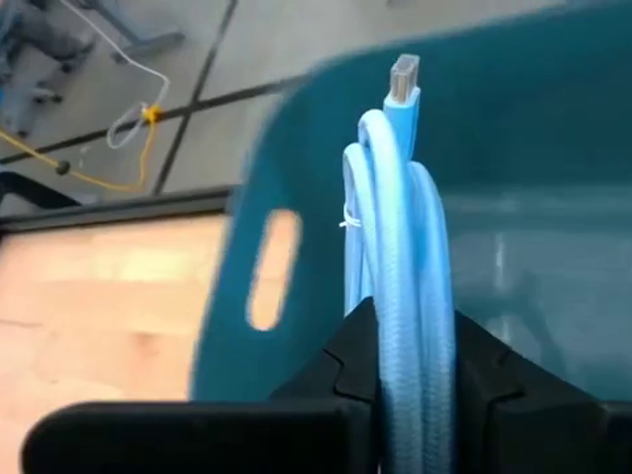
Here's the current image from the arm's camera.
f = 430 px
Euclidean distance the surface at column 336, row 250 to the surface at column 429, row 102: 0.09 meters
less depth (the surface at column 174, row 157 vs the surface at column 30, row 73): the surface at column 174, row 157
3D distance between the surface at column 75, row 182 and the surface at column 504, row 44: 2.73 meters
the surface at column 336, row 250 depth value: 0.24 meters
